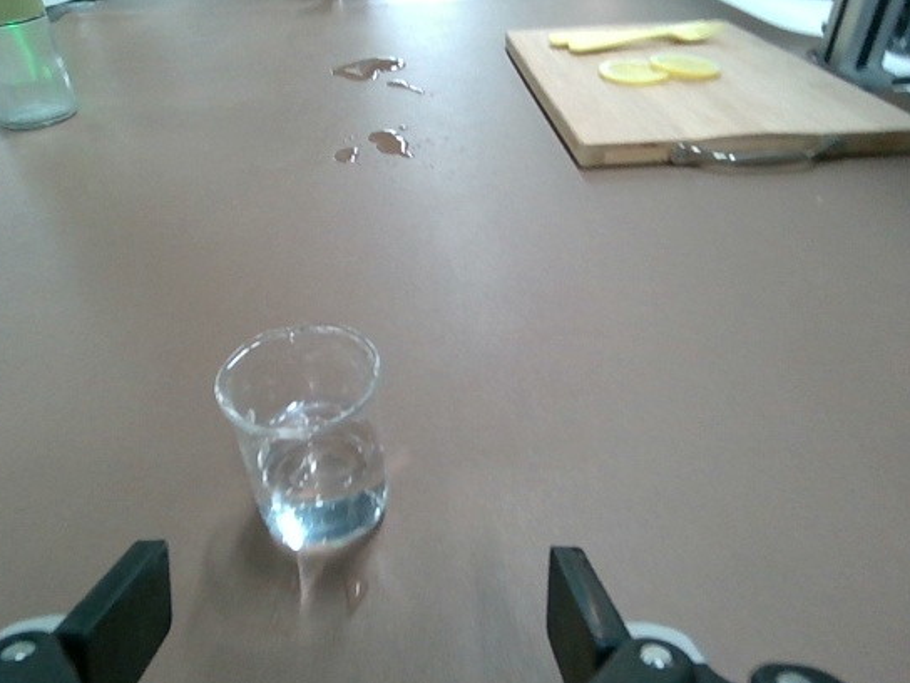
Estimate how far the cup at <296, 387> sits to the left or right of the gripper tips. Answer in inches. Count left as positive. 1.3
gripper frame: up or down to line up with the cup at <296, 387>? up
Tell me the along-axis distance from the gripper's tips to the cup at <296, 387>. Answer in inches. 4.3
